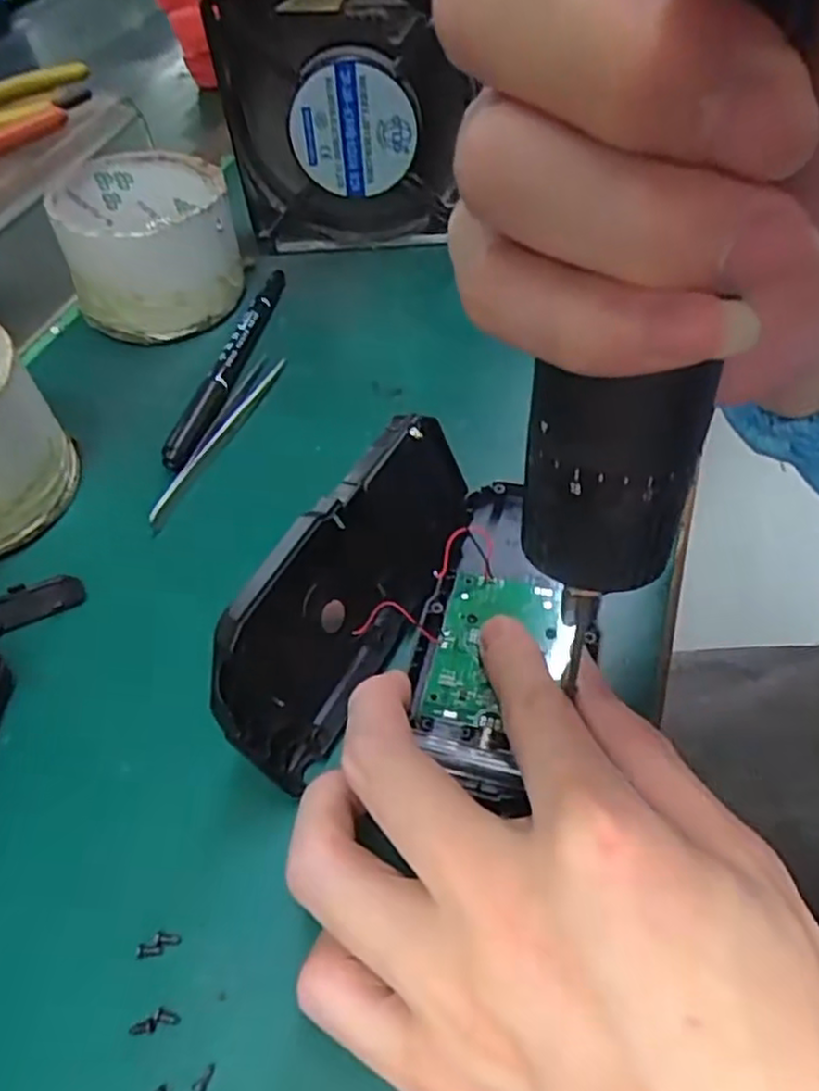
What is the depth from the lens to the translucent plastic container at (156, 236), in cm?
35.7
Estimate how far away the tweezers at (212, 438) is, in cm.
30.8
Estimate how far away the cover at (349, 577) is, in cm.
22.5
